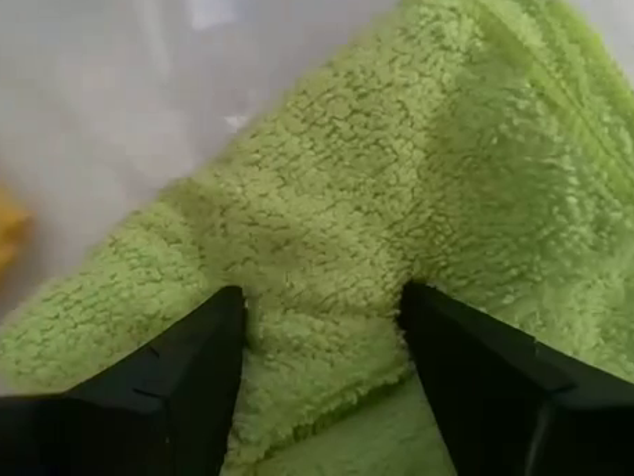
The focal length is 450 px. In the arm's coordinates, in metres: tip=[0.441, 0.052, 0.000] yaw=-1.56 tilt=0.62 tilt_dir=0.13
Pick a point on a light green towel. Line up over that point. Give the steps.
Light green towel: pixel (392, 215)
Going straight down, the gripper lands at: (330, 304)
Error right in the image ≈ 0.015 m
Error up in the image ≈ 0.020 m
Image right, in the arm's axes = (cos(yaw), sin(yaw)) = (cos(-1.56), sin(-1.56)) = (0.011, -1.000)
Image up, in the arm's axes = (-sin(yaw), cos(yaw)) = (1.000, 0.011)
Move = error right × image right + error up × image up = 0.015 × (0.011, -1.000) + 0.020 × (1.000, 0.011) = (0.020, -0.015) m
Target = tip + move = (0.441, 0.052) + (0.020, -0.015) = (0.461, 0.037) m
Length of the move = √(0.020² + (-0.015)²) = 0.025 m
Lined up to begin with (within 0.02 m)? 0.025 ≥ 0.02, so no
